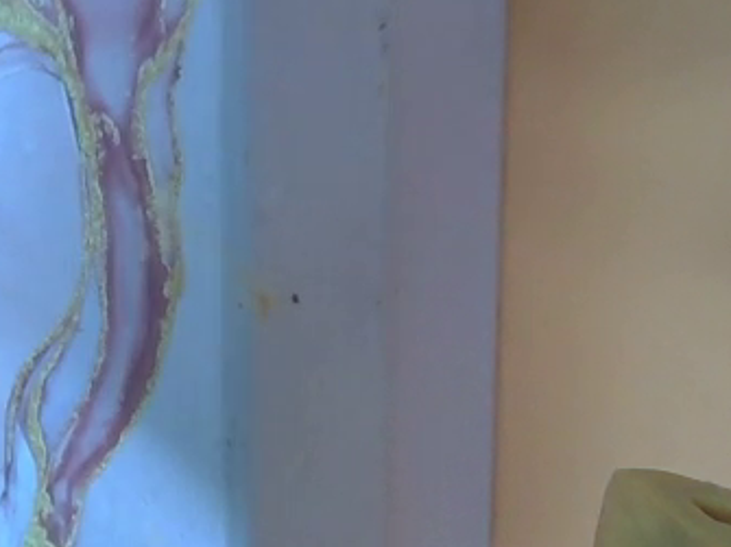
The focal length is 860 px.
Please tell me the depth of point 729,120 as seen from the camera.
Options: 24.9 cm | 48.5 cm | 12.8 cm
12.8 cm
Please tell me the depth of point 662,269 as seen from the camera.
Options: 2.9 cm | 13.6 cm | 6.3 cm | 29.6 cm
13.6 cm
Please tell me the depth of point 439,402 as seen from the camera.
Options: 20.2 cm | 9.0 cm | 13.5 cm
13.5 cm
Please tell me the depth of point 147,275 as seen from the camera.
Options: 9.8 cm | 4.9 cm | 2.4 cm | 19.7 cm
9.8 cm
